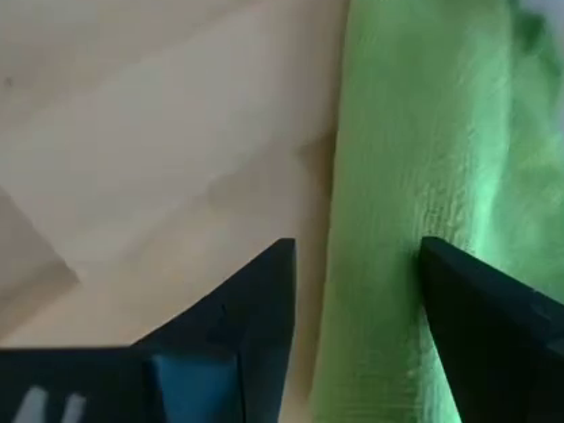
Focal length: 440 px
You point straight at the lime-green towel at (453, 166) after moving 29 mm to the right and 14 mm up.
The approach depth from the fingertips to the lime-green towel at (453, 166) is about 28 mm.
